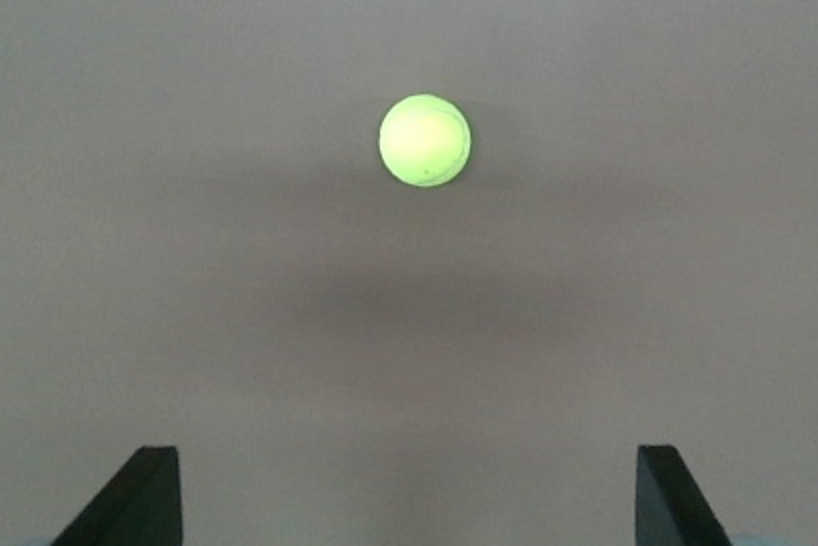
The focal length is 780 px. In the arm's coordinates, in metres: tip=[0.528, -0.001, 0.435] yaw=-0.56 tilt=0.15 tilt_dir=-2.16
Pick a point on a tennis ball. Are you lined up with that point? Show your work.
Tennis ball: at (425, 135)
Spot straight below the gripper: (447, 125)
Offset right in the picture ≈ -0.016 m
Offset up in the picture ≈ -0.006 m
Picture right, in the arm's axes = (cos(yaw), sin(yaw)) = (cos(-0.56), sin(-0.56)) = (0.847, -0.531)
Picture up, in the arm's axes = (-sin(yaw), cos(yaw)) = (0.531, 0.847)
Move = offset right × picture right + offset up × picture up = -0.016 × (0.847, -0.531) + (-0.006) × (0.531, 0.847) = (-0.017, 0.003) m
New position = tip + move = (0.528, -0.001) + (-0.017, 0.003) = (0.511, 0.002) m
Length of the move = √((-0.017)² + 0.003²) = 0.017 m
Lined up (within 0.02 m)? 0.017 < 0.02, so yes
